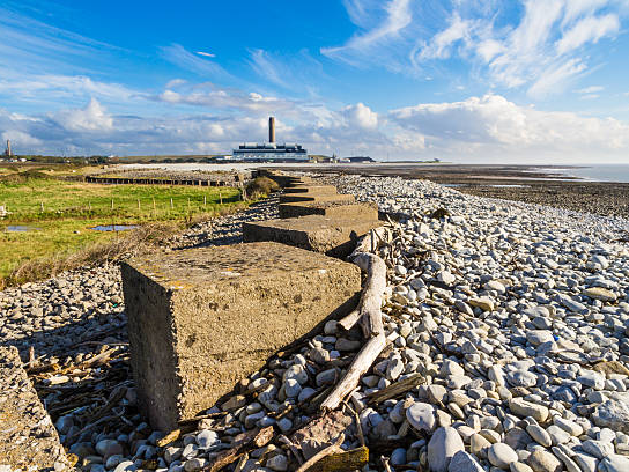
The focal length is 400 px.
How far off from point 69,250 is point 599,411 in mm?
15188

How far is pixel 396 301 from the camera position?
170 inches

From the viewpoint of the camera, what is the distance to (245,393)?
3222 millimetres

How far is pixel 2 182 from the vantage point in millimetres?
47357

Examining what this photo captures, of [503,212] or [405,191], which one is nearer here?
[503,212]

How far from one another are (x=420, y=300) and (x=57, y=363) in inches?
176

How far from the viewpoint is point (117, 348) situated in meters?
5.05

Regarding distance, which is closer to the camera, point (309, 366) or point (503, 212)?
point (309, 366)

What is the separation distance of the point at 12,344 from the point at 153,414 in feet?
12.9

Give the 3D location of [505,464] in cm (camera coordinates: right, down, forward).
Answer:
(105, 126, 219)

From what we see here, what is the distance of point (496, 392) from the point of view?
2844 millimetres

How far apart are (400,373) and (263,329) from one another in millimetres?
1165

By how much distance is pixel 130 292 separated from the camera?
3737mm

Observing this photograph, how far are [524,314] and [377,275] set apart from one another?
1.75 metres

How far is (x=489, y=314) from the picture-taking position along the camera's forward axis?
176 inches

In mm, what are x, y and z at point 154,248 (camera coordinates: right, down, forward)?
(-4821, 367, 12014)

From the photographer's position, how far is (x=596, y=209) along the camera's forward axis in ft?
74.6

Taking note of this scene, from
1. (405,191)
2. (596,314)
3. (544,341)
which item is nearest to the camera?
(544,341)

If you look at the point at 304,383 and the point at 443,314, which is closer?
the point at 304,383

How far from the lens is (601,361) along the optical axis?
3.42 meters

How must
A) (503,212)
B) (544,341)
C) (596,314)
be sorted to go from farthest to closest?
(503,212) > (596,314) > (544,341)

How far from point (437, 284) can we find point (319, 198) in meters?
4.69

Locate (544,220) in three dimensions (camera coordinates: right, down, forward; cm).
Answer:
(630, -43, 1093)
